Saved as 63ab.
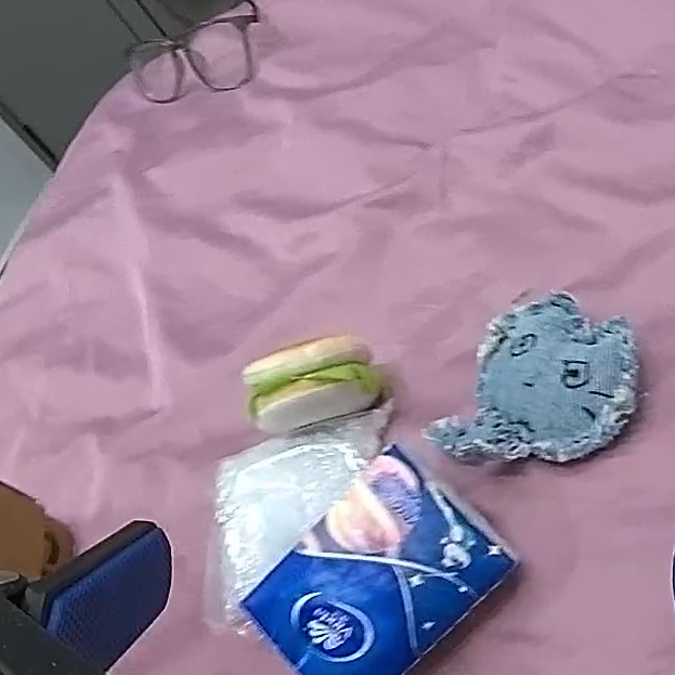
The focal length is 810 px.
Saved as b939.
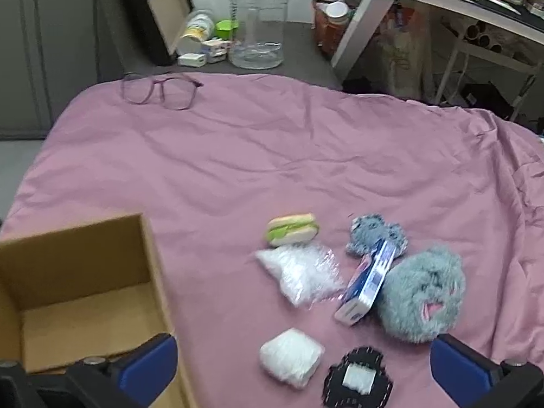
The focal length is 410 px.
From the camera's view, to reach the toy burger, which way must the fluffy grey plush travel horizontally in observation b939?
left
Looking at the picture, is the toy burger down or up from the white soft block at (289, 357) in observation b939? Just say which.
up
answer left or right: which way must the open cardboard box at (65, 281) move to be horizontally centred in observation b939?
right
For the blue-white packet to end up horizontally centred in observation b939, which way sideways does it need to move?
left
